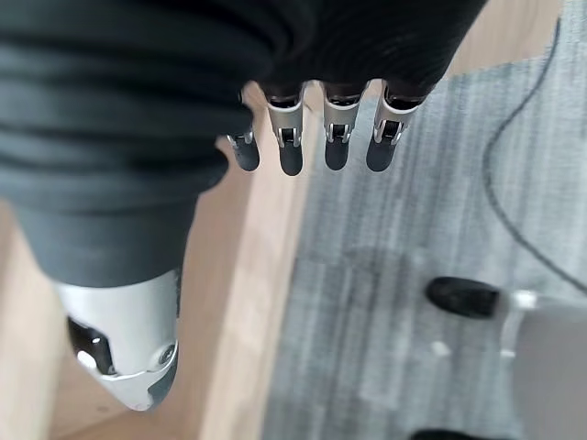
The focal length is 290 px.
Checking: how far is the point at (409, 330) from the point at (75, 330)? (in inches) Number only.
24.0
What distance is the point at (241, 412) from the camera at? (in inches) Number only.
24.5
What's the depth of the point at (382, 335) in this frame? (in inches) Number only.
23.1
